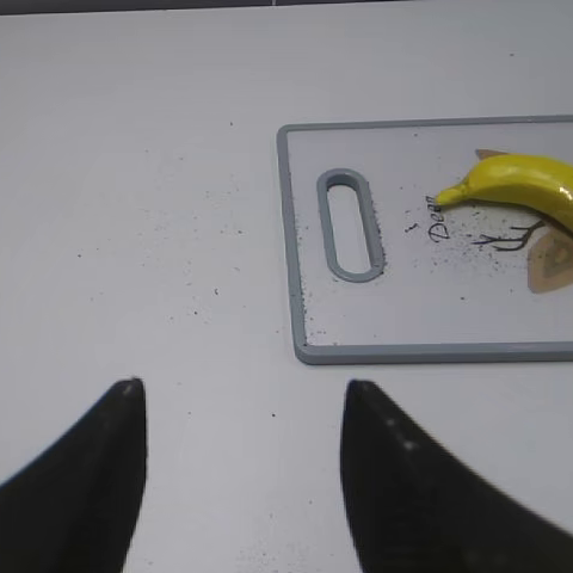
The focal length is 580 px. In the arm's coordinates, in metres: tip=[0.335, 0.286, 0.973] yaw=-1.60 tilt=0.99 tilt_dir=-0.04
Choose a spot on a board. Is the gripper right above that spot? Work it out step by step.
Board: at (294, 288)
Going straight down, the gripper lands: below the image
Error right in the image ~ 0.042 m
Error up in the image ~ 0.180 m
Image right, in the arm's axes = (cos(yaw), sin(yaw)) = (cos(-1.60), sin(-1.60)) = (-0.029, -1.000)
Image up, in the arm's axes = (-sin(yaw), cos(yaw)) = (1.000, -0.029)
Move = error right * image right + error up * image up = 0.042 * (-0.029, -1.000) + 0.180 * (1.000, -0.029) = (0.179, -0.047) m
Goal = tip + move = (0.335, 0.286) + (0.179, -0.047) = (0.514, 0.239) m
Distance to move = sqrt(0.179**2 + (-0.047)**2) = 0.185 m
Lined up (within 0.02 m)? 0.185 >= 0.02, so no
